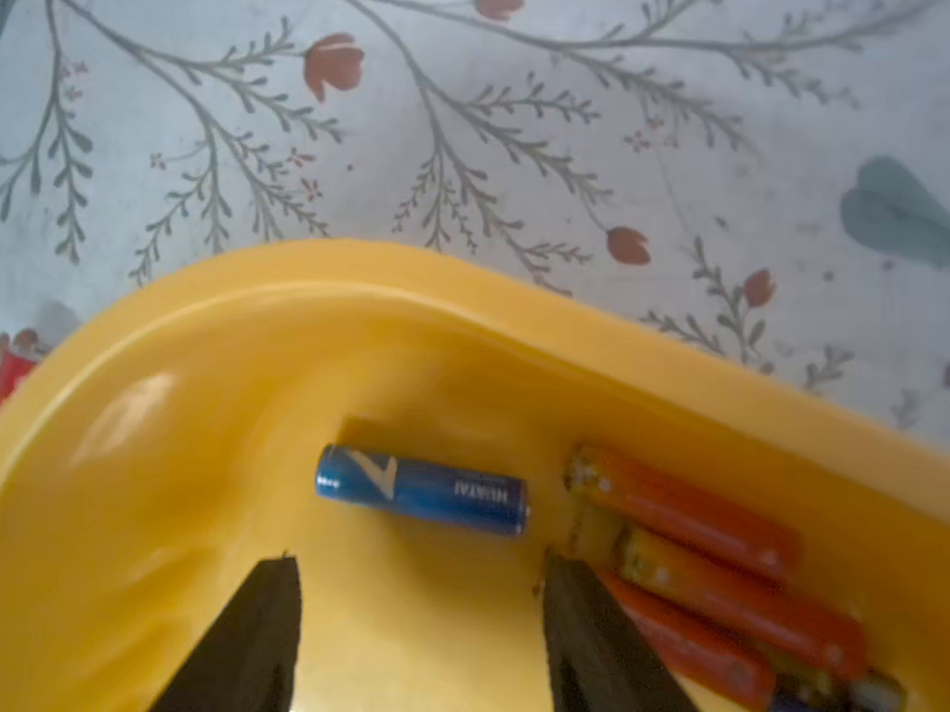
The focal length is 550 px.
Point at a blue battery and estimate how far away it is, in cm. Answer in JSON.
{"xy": [429, 490], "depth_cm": 11.1}
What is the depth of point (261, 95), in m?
0.14
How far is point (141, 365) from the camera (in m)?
0.07
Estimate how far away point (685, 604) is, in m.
0.11
